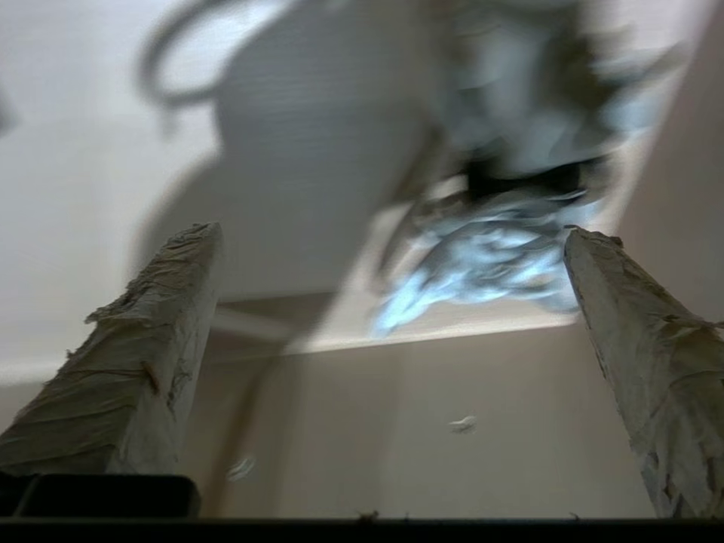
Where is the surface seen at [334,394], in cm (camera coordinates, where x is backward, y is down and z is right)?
(-26.5, 6.7, -1.5)

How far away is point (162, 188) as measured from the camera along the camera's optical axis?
0.661 ft

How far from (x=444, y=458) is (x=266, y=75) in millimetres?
193

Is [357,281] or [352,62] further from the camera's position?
[357,281]

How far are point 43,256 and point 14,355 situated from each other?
0.075m

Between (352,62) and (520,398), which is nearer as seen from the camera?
(352,62)

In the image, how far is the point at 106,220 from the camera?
0.681 ft

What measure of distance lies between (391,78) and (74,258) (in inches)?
6.30

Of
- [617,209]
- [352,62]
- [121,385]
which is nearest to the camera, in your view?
[121,385]

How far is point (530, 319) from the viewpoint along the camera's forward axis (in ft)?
0.952

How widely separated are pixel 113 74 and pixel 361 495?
0.206m

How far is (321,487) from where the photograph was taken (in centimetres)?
23.3

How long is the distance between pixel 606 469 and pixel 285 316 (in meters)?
0.178

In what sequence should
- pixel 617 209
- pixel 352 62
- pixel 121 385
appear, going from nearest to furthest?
pixel 121 385
pixel 352 62
pixel 617 209

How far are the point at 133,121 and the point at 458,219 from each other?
0.133 metres

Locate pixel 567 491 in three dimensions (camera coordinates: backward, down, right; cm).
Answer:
(-23.1, 10.5, 9.8)

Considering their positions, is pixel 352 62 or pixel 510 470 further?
pixel 510 470

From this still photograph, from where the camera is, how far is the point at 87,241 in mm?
213

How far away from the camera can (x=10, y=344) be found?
248 mm

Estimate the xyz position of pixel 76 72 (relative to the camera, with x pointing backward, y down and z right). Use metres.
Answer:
(-0.168, -0.070, -0.100)

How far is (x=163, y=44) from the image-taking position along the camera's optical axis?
16.5 centimetres

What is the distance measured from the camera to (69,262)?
8.64 inches

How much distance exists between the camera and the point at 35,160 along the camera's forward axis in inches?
7.36
